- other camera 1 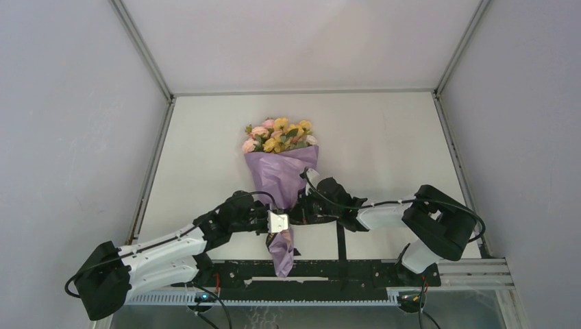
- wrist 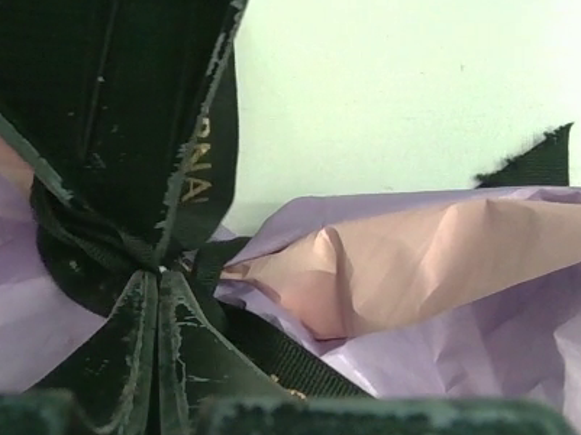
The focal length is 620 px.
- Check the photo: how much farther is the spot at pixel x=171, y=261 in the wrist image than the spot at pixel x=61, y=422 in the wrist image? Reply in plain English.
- 4.6 inches behind.
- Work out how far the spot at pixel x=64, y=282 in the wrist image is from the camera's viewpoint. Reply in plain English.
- It's roughly 6.0 inches from the lens.
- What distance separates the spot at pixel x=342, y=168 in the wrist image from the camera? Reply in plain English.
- Around 8.2 inches.
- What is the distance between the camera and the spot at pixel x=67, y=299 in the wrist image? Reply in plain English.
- Maybe 6.4 inches.
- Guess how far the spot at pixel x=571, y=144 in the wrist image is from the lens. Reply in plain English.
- 7.8 inches or so.
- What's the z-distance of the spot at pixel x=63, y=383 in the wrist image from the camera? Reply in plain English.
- Roughly 3.1 inches.
